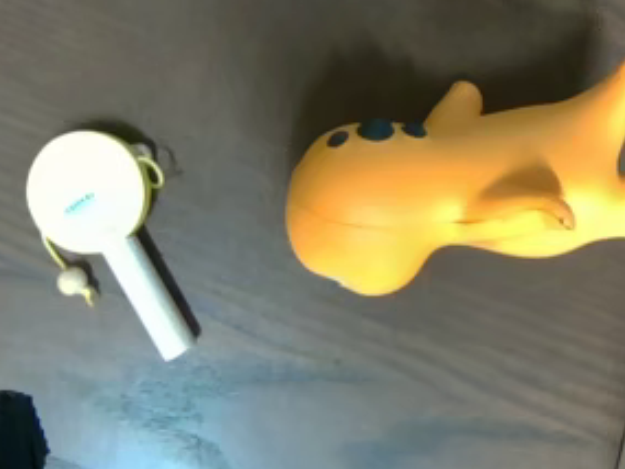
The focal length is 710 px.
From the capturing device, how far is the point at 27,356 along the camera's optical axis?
1.022 feet

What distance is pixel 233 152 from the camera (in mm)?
315

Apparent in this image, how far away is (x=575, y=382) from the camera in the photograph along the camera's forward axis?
31.9 cm

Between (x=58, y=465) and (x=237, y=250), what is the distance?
0.115 metres

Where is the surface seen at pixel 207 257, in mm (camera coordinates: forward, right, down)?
(314, -45, 9)

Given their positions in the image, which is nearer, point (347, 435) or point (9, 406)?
point (9, 406)

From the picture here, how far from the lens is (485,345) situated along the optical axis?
318 millimetres

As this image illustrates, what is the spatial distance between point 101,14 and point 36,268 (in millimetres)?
113

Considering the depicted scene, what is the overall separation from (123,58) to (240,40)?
0.167 ft

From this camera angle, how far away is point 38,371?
31.1cm

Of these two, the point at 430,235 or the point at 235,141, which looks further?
the point at 235,141

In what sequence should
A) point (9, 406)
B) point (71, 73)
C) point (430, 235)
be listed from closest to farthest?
point (9, 406)
point (430, 235)
point (71, 73)

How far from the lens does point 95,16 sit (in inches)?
12.34

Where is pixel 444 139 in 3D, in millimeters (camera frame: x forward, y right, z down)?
(261, 49, -36)

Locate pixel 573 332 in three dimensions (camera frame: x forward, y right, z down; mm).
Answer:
(319, 119, 44)

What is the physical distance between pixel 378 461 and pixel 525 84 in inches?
7.14

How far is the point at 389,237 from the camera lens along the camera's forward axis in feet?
0.838

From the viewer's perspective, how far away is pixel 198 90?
315 mm

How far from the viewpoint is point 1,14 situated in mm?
312

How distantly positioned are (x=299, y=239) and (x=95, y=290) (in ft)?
0.318

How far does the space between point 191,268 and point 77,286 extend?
4.7cm

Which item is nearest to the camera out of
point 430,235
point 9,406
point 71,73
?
point 9,406

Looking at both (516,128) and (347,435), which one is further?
(347,435)
